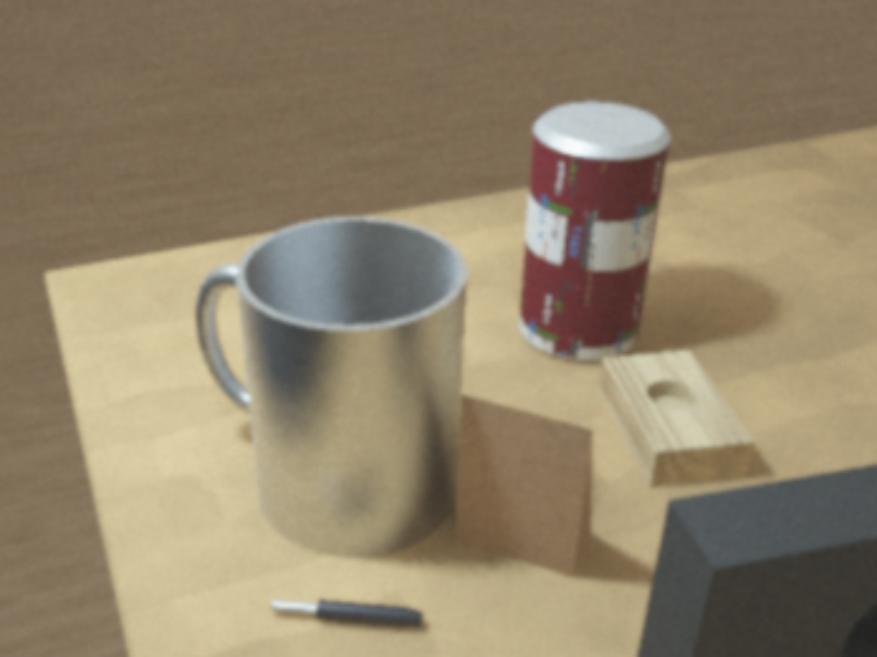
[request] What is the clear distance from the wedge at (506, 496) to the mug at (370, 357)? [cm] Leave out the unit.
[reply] 0.8
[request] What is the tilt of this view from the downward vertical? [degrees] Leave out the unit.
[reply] 57
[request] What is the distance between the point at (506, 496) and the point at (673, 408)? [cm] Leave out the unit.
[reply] 12.4
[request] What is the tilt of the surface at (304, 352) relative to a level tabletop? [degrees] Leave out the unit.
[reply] 90
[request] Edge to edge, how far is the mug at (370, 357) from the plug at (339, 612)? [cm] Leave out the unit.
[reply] 2.7
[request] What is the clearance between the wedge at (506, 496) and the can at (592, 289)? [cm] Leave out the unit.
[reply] 11.6
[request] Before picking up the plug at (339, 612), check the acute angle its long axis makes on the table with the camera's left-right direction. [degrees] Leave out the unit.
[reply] 5
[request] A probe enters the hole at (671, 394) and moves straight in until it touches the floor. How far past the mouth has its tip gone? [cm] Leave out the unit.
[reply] 1.0
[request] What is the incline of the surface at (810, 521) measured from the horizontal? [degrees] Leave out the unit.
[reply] 0
